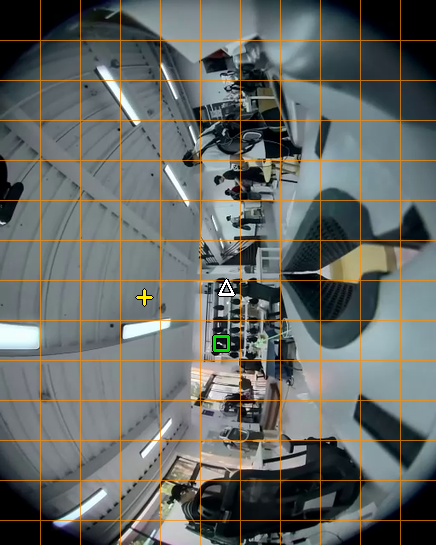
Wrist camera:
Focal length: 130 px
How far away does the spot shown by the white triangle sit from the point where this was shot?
approx. 3.41 metres

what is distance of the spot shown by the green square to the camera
approx. 3.01 metres

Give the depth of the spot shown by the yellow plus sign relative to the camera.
approx. 2.28 metres

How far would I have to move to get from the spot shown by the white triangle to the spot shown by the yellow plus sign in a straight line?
approx. 2.02 metres

